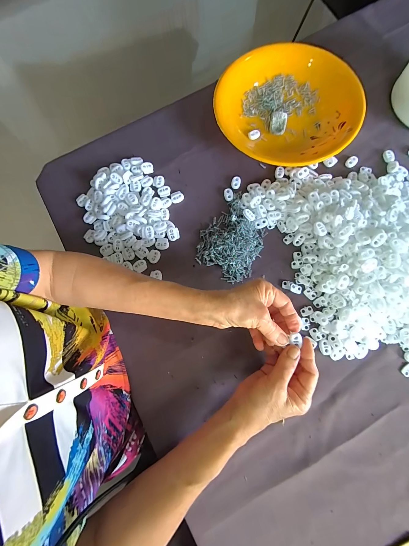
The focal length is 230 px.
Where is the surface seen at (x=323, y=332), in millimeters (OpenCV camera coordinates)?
(175, 87, 332)

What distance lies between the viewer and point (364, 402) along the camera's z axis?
1.046ft

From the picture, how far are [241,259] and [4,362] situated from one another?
0.293 metres

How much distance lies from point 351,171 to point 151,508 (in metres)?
0.552

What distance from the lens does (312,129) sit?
406mm

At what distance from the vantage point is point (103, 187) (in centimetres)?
38.3

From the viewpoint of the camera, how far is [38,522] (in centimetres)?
16.7

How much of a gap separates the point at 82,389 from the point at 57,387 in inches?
1.39

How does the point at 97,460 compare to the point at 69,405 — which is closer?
the point at 69,405

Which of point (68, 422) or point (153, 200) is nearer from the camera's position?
point (68, 422)

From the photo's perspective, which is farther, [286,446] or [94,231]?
[94,231]

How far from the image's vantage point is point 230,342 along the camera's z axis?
0.338m

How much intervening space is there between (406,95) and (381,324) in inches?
15.54

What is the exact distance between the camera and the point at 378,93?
1.389ft

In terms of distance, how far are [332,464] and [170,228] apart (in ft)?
1.330

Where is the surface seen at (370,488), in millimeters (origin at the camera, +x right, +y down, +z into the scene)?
(219, 284, 300)

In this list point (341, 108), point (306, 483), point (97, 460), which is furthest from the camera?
point (341, 108)

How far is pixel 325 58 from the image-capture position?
41.1 centimetres

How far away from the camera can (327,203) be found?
348 millimetres

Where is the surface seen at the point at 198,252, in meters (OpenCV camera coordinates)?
(-0.009, -0.032, 0.367)

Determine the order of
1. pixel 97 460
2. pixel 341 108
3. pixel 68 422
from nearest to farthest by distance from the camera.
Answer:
pixel 68 422 → pixel 97 460 → pixel 341 108

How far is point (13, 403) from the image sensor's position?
0.572 feet

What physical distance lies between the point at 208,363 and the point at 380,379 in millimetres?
246
